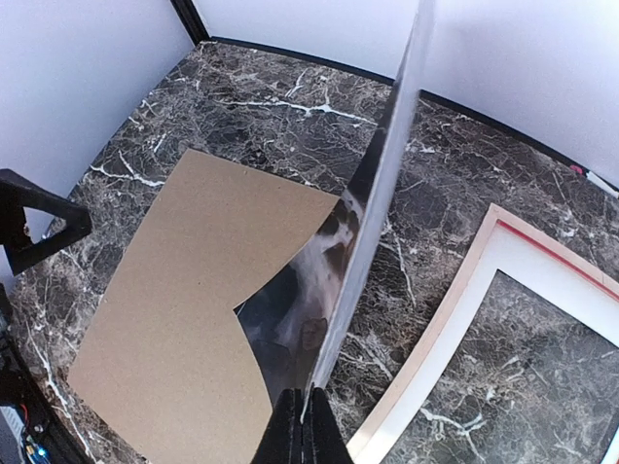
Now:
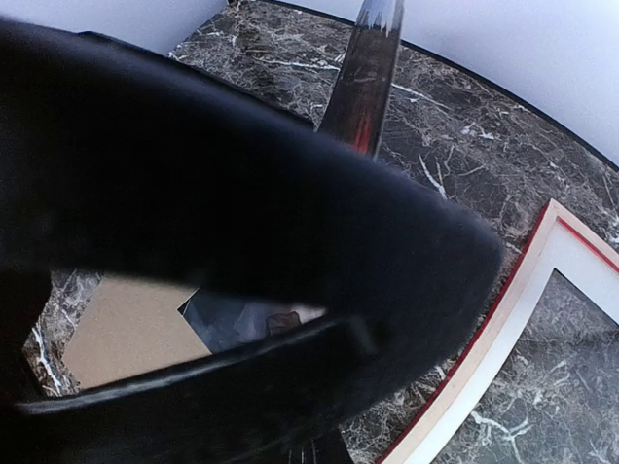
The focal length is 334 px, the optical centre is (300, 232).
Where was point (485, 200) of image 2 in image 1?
[425, 212]
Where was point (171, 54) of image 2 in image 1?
[144, 102]
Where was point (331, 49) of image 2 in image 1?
[282, 84]
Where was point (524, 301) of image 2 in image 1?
[467, 303]
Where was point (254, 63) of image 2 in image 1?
[215, 106]
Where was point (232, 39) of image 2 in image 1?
[196, 84]
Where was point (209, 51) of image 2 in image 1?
[176, 97]
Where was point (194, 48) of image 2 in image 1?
[163, 94]
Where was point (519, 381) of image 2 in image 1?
[468, 379]
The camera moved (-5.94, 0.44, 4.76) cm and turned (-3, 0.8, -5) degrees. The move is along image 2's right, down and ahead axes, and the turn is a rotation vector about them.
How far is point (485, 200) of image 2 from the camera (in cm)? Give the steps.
Same point in image 1: (425, 212)
Lens distortion: too large to triangulate
Estimated depth ≈ 33.0 cm
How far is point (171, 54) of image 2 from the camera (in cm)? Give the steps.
Same point in image 1: (144, 102)
Lens distortion: too large to triangulate
Estimated depth ≈ 49.7 cm
